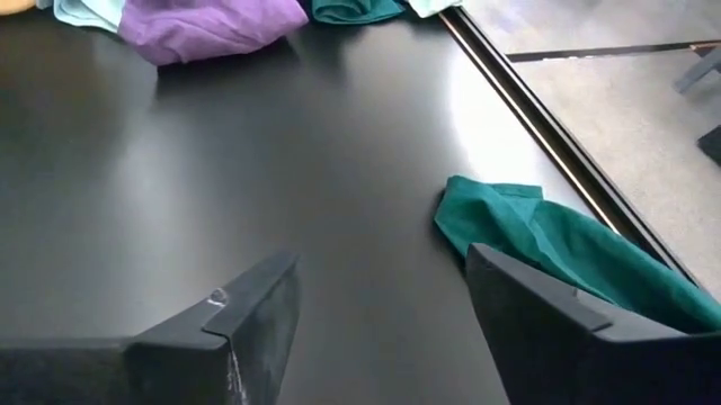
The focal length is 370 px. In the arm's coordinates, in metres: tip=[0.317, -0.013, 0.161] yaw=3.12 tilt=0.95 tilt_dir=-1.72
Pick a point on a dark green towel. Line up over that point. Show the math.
Dark green towel: pixel (563, 243)
Going straight down, the gripper lands at: (331, 365)
Error right in the image ≈ 0.211 m
Error up in the image ≈ 0.111 m
Image right, in the arm's axes = (cos(yaw), sin(yaw)) = (cos(3.12), sin(3.12)) = (-1.000, 0.022)
Image up, in the arm's axes = (-sin(yaw), cos(yaw)) = (-0.022, -1.000)
Move = error right × image right + error up × image up = 0.211 × (-1.000, 0.022) + 0.111 × (-0.022, -1.000) = (-0.213, -0.106) m
New position = tip + move = (0.317, -0.013) + (-0.213, -0.106) = (0.104, -0.119) m
Length of the move = √((-0.213)² + (-0.106)²) = 0.238 m
Already lined up (within 0.02 m)? 0.238 ≥ 0.02, so no
